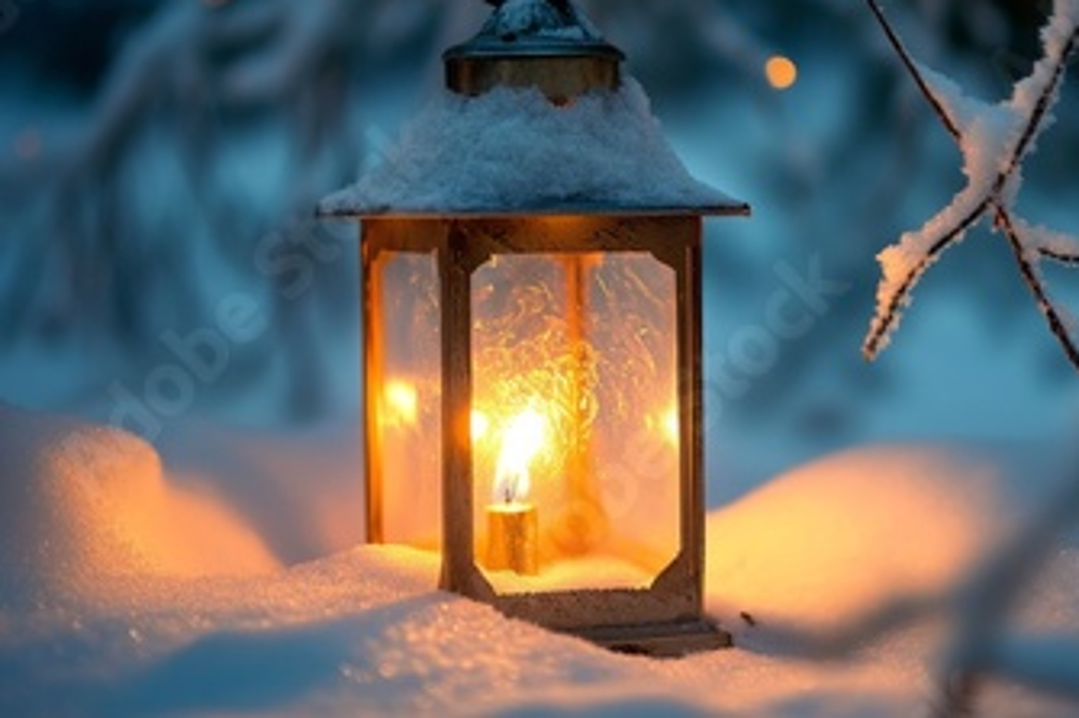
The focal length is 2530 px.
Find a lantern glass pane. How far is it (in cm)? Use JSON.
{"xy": [574, 420], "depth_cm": 130.4}
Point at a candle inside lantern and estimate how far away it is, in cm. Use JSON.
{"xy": [513, 494], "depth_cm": 129.6}
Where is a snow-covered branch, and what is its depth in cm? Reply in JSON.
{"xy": [996, 156], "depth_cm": 119.1}
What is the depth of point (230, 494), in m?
1.461
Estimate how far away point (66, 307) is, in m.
1.656
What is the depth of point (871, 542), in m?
1.353
